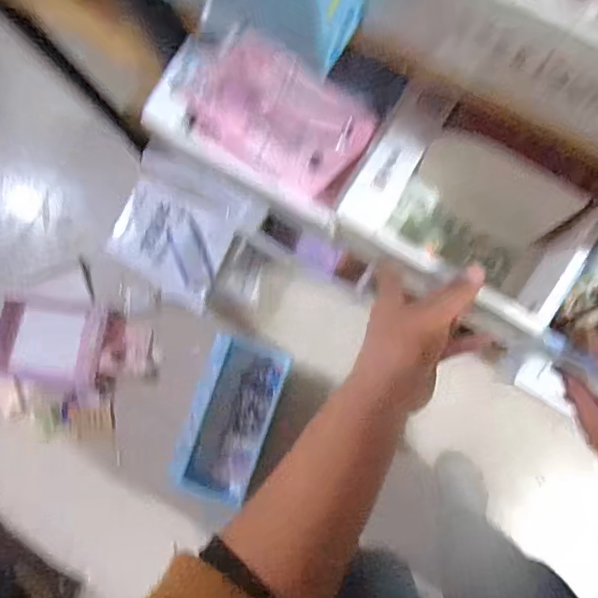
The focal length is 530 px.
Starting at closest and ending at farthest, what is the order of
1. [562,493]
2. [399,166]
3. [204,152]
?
1. [399,166]
2. [204,152]
3. [562,493]

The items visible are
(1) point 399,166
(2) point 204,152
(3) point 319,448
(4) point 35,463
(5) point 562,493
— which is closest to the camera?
(3) point 319,448

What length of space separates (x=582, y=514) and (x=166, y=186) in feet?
3.449

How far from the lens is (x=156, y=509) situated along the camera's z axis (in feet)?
3.917

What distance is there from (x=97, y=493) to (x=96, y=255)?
0.543m

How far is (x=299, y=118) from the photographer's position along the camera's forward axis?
420mm

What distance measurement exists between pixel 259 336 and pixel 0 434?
64.3 cm

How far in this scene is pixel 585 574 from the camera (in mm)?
1013

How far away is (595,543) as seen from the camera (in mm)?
1002

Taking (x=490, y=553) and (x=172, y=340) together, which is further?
(x=172, y=340)

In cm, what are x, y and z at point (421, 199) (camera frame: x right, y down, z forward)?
(12.3, -10.0, 52.9)

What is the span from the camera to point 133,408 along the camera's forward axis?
3.979ft

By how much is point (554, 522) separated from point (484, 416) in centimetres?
23.3

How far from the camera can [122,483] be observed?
1.191 metres

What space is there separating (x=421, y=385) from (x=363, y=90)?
24.6 cm

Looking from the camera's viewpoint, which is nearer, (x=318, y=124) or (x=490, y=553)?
(x=318, y=124)

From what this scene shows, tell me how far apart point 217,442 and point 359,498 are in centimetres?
86.1

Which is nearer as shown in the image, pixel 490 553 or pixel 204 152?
pixel 204 152

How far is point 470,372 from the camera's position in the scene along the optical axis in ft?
3.638

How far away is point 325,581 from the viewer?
1.054 ft

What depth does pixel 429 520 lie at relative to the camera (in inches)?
44.01

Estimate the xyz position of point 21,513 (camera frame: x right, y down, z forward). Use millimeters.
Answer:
(-613, 473, 1164)

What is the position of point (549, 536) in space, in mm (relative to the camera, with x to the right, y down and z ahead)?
(491, 467, 1047)
